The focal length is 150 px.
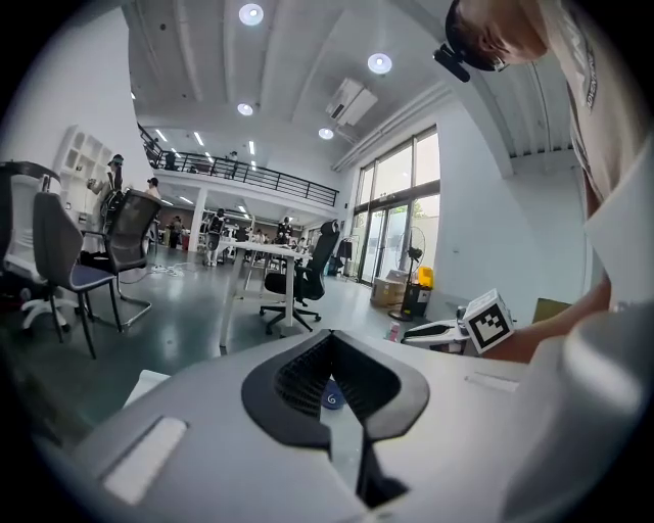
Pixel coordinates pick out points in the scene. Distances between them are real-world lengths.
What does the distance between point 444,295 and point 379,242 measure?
2337 mm

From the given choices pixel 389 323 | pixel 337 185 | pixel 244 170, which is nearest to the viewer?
pixel 389 323

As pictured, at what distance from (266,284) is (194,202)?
6.715 metres

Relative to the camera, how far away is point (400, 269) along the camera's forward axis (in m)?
3.431

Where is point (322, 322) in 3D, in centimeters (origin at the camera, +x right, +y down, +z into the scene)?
(-7.3, 72.7, 167.5)

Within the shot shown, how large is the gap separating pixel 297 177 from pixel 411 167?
4.170 m

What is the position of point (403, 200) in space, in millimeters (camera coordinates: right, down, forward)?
(1837, -1435, 3473)

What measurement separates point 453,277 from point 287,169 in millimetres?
6294

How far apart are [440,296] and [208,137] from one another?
937.5cm

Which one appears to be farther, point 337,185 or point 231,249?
point 337,185

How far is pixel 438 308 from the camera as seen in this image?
7.063 feet

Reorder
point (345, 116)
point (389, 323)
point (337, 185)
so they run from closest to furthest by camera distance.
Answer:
point (389, 323)
point (345, 116)
point (337, 185)

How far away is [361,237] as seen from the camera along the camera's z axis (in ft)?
16.244

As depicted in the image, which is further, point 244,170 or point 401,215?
point 244,170

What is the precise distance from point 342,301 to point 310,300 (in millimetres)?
611

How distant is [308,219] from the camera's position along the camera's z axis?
6987 mm

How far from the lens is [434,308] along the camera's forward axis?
2.217 metres

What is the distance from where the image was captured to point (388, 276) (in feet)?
11.235

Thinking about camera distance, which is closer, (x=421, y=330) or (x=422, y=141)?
(x=421, y=330)

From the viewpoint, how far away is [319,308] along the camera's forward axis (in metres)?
2.072

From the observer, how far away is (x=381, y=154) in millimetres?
4381

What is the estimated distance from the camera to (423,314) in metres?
2.384

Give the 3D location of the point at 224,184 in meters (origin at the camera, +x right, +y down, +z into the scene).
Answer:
(-3.506, -2.495, 4.303)
